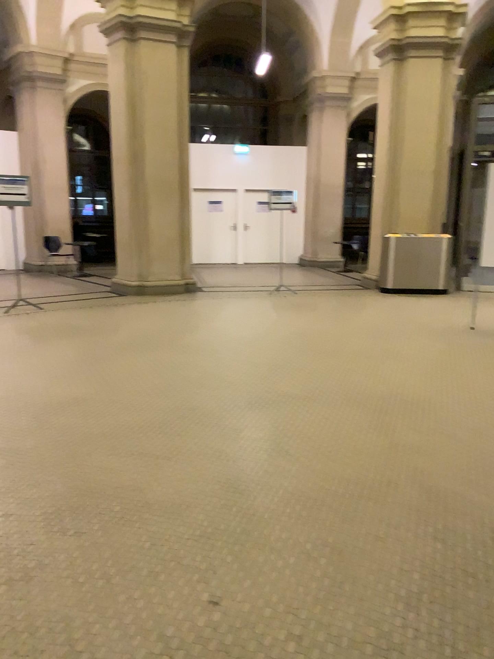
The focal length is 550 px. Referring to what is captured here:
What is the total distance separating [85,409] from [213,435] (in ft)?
3.27

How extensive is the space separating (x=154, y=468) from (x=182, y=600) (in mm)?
1044

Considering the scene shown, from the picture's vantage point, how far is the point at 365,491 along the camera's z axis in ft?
8.91

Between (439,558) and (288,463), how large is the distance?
3.32 ft

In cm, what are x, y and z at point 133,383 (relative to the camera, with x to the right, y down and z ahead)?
(-89, 49, 434)

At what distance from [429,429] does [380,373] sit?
4.01 ft

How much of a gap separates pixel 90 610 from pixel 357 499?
1.33 meters

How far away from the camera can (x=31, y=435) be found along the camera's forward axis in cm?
334

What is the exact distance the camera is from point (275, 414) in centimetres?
375

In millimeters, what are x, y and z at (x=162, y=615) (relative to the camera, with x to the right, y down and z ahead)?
(-287, 1002, 1865)

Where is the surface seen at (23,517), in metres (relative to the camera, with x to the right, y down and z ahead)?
(-1.00, 0.87, 2.44)

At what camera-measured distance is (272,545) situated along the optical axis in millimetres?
2256

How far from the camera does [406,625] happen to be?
1828 millimetres

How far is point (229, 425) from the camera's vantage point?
3559 millimetres

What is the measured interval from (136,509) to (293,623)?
3.16 feet

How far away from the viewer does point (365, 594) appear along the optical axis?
1972mm

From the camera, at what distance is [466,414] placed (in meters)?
3.78

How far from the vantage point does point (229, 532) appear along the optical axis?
2348 millimetres
